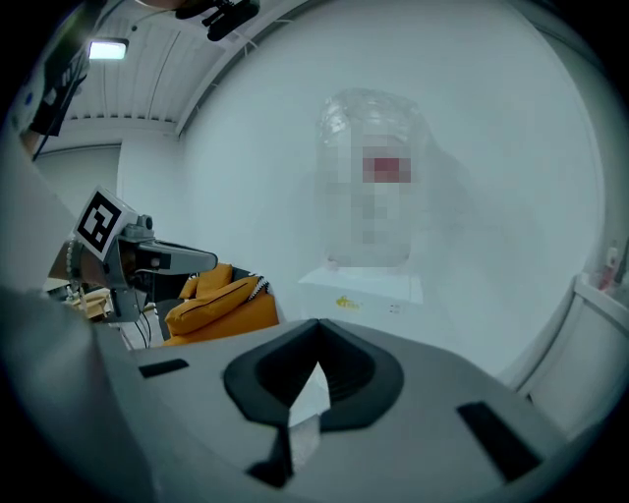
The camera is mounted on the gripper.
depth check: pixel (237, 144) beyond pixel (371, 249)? yes
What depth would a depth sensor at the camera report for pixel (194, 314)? 497 millimetres
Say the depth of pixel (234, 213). 969 millimetres
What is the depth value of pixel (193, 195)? 1400 millimetres
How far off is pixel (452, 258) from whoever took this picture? 405 millimetres
